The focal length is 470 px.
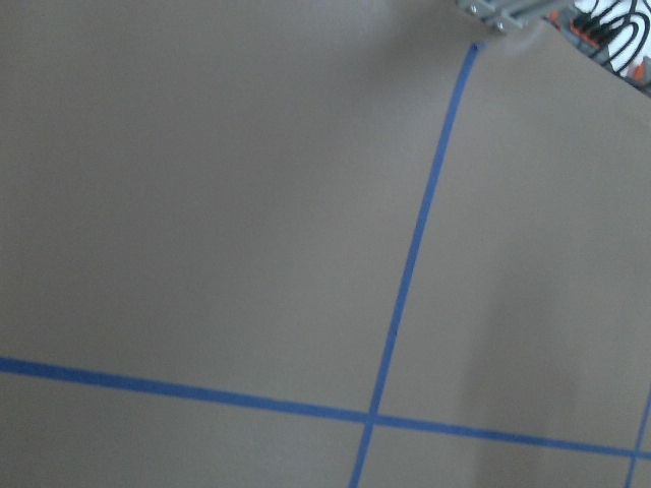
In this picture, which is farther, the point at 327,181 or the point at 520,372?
the point at 520,372

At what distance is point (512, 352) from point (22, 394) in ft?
1.431

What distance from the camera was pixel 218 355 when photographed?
14.71 inches

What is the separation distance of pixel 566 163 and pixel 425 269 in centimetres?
19.9

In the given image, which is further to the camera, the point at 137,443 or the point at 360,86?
the point at 360,86

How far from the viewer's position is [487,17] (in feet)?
1.374

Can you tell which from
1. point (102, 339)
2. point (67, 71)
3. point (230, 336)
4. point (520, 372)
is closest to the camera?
point (67, 71)

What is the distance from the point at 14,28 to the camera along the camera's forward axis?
0.300 m

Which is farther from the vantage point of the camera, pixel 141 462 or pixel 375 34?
pixel 375 34

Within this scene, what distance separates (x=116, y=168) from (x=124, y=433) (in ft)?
0.642

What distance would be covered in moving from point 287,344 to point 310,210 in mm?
113

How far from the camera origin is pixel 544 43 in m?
0.462

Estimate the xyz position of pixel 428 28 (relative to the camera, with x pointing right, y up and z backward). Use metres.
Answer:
(0.090, 0.191, -0.414)

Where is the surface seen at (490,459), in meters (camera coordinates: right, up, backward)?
(0.172, -0.222, -0.495)

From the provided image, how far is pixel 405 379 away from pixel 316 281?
0.439 feet

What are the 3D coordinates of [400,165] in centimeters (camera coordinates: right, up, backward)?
(6.6, 7.2, -41.8)

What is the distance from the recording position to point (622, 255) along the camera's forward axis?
0.542 m

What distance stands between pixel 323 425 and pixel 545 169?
1.097ft

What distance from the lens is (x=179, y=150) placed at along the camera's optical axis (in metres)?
0.347

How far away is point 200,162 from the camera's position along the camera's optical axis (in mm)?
354

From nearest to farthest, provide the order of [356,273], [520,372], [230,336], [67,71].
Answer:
[67,71], [230,336], [356,273], [520,372]

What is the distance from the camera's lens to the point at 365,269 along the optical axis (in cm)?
41.6

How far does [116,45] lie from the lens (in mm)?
324
